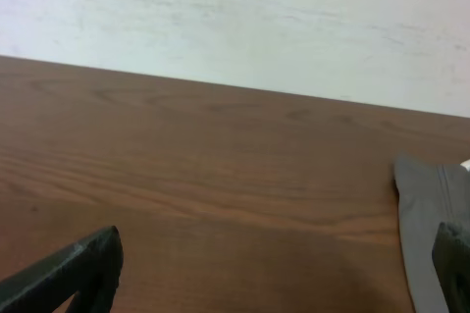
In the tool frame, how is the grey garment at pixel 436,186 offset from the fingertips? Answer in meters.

0.187m right, 0.138m down, 0.241m forward

